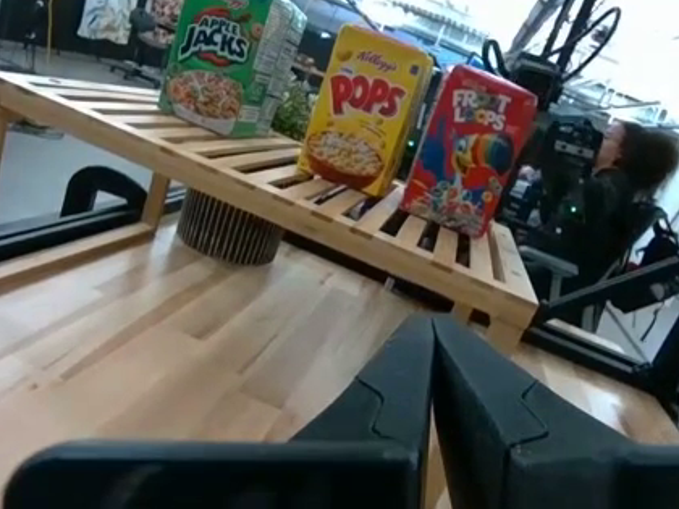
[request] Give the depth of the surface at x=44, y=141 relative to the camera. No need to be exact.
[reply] 357 cm
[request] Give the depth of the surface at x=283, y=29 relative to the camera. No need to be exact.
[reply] 45 cm
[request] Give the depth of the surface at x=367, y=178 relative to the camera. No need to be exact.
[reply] 43 cm
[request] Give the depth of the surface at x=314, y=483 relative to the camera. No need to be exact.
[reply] 4 cm
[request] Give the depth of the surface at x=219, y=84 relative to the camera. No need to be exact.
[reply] 44 cm
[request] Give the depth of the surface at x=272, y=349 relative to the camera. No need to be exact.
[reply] 49 cm
